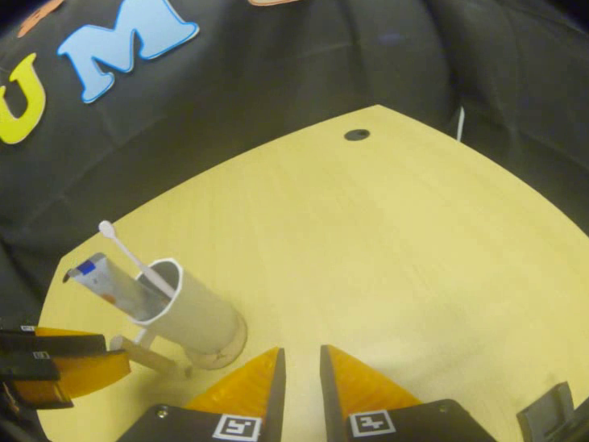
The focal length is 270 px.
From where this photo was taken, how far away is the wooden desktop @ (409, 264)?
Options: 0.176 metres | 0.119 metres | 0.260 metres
0.260 metres
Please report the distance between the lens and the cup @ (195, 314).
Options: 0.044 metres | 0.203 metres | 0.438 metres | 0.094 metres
0.203 metres
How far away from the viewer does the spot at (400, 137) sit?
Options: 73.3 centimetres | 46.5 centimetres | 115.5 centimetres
46.5 centimetres
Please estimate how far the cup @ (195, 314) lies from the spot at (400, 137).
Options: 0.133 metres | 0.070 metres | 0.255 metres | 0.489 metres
0.489 metres
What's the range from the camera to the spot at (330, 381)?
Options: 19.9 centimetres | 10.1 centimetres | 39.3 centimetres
10.1 centimetres
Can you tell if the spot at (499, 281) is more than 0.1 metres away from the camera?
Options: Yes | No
Yes
